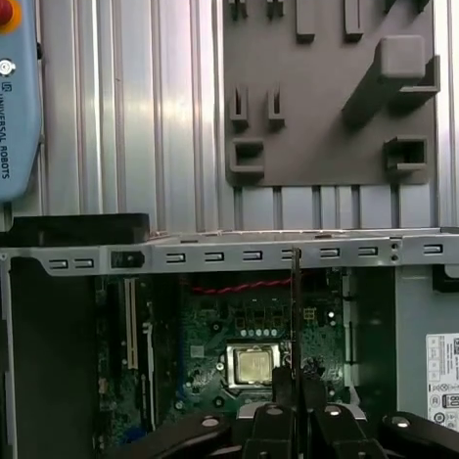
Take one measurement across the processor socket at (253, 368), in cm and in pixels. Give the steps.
Real size: about 4.5 cm
Edge pixels: (253, 343), (253, 389)
Size in pixels = 389 - 343 = 46 px
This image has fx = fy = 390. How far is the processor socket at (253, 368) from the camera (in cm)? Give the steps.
Depth = focal length * real size / size in pixels = 390 * 4.5 / 46 = 38.2 cm
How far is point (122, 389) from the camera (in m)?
0.38
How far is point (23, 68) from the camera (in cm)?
35.7
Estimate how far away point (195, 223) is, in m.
0.39
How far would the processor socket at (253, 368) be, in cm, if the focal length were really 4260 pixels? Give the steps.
Depth = focal length * real size / size in pixels = 4260 * 4.5 / 46 = 416.7 cm
